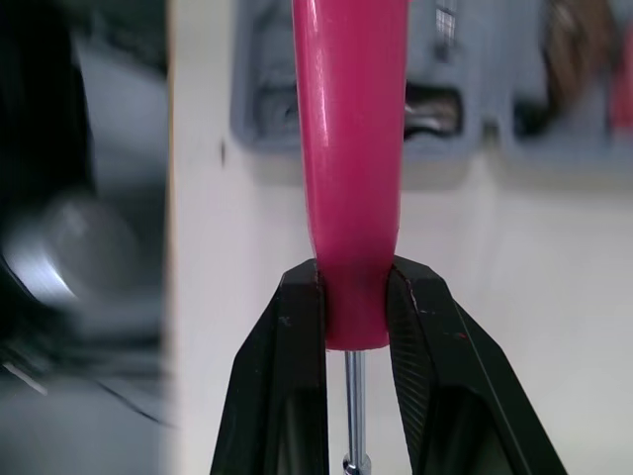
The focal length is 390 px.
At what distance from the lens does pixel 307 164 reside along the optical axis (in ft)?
0.282

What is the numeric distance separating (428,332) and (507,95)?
0.502 ft

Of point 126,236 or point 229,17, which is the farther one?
point 126,236

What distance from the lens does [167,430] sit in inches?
8.37

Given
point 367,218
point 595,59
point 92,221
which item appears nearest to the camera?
point 367,218

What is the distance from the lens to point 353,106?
78 millimetres

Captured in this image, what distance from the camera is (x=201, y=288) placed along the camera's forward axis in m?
0.207

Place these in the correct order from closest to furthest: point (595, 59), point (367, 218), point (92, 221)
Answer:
point (367, 218), point (595, 59), point (92, 221)

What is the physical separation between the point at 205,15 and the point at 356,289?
0.609 ft

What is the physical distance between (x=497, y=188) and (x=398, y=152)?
0.414ft

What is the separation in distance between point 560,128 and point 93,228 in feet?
1.033

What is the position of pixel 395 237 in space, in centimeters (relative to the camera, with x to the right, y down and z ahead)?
(1.8, 0.0, 8.8)

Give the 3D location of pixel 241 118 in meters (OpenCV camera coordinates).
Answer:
(-0.036, -0.057, 0.187)

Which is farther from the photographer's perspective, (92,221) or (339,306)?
(92,221)

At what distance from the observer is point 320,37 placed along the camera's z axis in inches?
2.97

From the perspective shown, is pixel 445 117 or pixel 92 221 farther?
pixel 92 221

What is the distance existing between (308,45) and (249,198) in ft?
0.424

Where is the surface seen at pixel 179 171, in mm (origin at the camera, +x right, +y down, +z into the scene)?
(-73, -35, 206)

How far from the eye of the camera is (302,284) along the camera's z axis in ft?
0.270

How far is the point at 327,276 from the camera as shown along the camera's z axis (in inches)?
3.49

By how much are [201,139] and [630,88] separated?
0.666 feet

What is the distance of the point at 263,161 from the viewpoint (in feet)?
0.648

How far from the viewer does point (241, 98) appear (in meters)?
0.187
